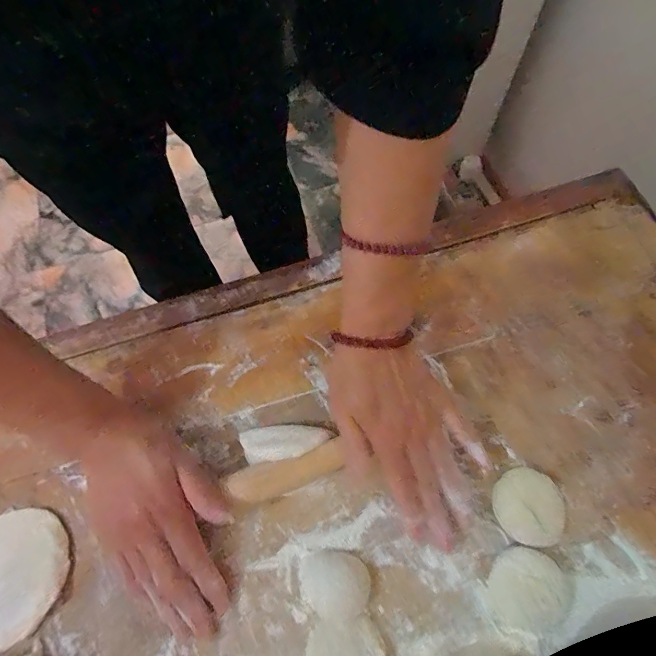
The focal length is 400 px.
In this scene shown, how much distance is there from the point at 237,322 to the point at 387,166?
22.5cm

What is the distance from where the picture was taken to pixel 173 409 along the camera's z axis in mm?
381

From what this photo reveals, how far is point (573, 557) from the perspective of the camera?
32.2 centimetres

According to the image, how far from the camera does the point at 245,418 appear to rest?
379 millimetres

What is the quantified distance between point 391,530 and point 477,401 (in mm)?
137

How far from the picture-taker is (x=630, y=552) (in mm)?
319

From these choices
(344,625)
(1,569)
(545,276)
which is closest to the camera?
(344,625)

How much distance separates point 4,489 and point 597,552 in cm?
50.6

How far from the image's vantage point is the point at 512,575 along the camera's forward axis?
307mm

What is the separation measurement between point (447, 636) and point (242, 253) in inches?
41.43

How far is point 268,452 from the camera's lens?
331 mm

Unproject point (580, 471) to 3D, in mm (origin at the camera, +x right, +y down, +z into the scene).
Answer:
(215, 123, 345)

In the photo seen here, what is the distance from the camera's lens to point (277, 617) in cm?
31.7

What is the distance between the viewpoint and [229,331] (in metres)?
0.411

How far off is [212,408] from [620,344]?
0.396m

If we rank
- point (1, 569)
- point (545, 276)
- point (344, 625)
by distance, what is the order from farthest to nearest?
point (545, 276)
point (1, 569)
point (344, 625)

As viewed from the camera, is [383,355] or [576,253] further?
[576,253]

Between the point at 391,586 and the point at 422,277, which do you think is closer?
the point at 391,586

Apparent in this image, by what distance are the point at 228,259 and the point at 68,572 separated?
936 millimetres

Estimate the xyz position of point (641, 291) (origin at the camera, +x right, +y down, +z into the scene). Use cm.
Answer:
(31.8, -3.7, 40.9)

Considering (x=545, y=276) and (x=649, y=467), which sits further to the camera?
(x=545, y=276)

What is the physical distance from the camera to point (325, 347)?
1.304ft

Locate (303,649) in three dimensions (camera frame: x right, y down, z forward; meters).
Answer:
(-0.018, 0.244, 0.306)
